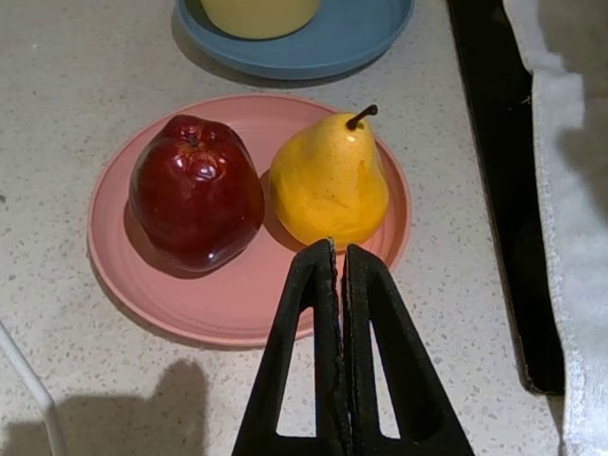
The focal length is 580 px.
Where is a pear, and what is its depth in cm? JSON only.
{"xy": [327, 178], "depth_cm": 31.8}
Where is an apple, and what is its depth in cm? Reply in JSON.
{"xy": [196, 203], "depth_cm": 30.5}
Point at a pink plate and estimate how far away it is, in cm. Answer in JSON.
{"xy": [216, 307], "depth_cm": 35.3}
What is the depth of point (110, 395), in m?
0.328
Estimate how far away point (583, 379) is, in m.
0.314
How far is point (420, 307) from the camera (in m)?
0.359
